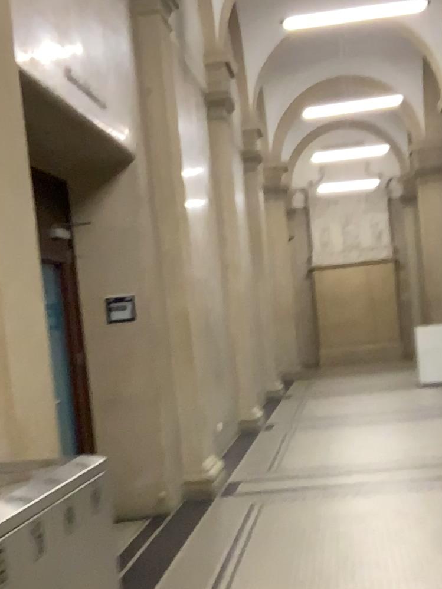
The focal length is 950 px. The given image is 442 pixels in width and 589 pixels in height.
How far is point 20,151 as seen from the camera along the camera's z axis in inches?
150

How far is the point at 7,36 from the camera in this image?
13.0 ft

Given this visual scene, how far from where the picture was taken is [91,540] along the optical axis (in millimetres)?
2889

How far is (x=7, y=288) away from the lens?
359cm
